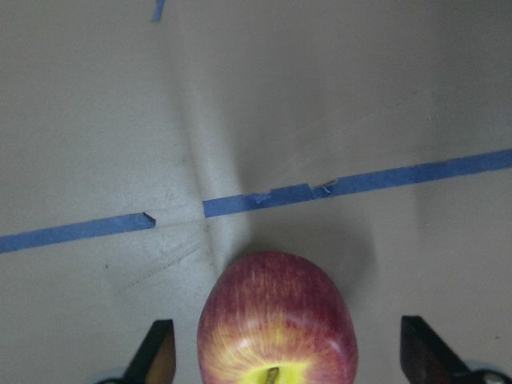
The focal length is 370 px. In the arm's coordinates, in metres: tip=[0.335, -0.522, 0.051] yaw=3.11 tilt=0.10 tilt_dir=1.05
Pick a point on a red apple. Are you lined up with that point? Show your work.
Red apple: at (276, 323)
Where the gripper would land: (285, 325)
Gap right in the picture: about -0.004 m
Gap up in the picture: about 0.004 m
Picture right, in the arm's axes = (cos(yaw), sin(yaw)) = (cos(3.11), sin(3.11)) = (-1.000, 0.032)
Picture up, in the arm's axes = (-sin(yaw), cos(yaw)) = (-0.032, -1.000)
Move = gap right * picture right + gap up * picture up = -0.004 * (-1.000, 0.032) + 0.004 * (-0.032, -1.000) = (0.004, -0.004) m
Goal = tip + move = (0.335, -0.522) + (0.004, -0.004) = (0.339, -0.526) m
Distance to move = sqrt(0.004^2 + (-0.004)^2) = 0.006 m
Lined up (within 0.02 m)? 0.006 < 0.02, so yes
